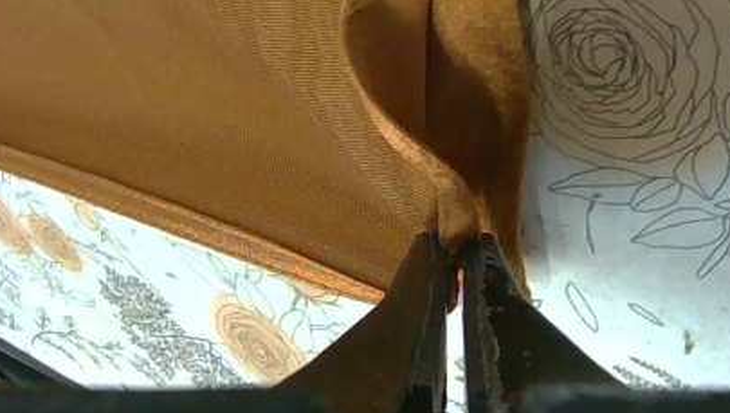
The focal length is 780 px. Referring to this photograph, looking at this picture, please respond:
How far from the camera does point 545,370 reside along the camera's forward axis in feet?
0.267

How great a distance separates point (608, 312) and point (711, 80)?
0.189ft

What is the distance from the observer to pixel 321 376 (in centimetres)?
8.3

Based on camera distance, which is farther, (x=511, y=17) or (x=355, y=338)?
(x=511, y=17)

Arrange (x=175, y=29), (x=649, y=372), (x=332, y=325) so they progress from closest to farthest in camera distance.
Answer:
1. (x=649, y=372)
2. (x=175, y=29)
3. (x=332, y=325)

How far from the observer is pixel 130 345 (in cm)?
33.0

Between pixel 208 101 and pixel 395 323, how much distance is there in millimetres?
109

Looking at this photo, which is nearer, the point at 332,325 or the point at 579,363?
the point at 579,363

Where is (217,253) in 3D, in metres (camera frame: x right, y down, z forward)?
(-0.042, 0.013, 0.234)

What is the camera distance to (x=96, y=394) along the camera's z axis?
1.40 inches

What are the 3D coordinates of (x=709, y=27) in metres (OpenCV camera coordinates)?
(0.048, -0.025, 0.102)

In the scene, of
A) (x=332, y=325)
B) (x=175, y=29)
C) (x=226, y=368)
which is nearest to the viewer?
(x=175, y=29)

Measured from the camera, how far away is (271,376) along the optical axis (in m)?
0.264

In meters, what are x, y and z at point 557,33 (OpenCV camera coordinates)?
(0.030, -0.027, 0.118)

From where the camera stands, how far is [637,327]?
14.7cm

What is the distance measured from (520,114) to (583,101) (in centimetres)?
1.1

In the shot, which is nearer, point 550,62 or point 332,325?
point 550,62

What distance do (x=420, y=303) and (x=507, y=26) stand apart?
0.154 feet

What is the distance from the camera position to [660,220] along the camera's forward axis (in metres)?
0.128

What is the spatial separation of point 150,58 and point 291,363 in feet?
0.345

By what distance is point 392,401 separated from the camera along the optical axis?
0.074 m

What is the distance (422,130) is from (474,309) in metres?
0.048

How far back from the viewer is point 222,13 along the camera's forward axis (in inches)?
6.50
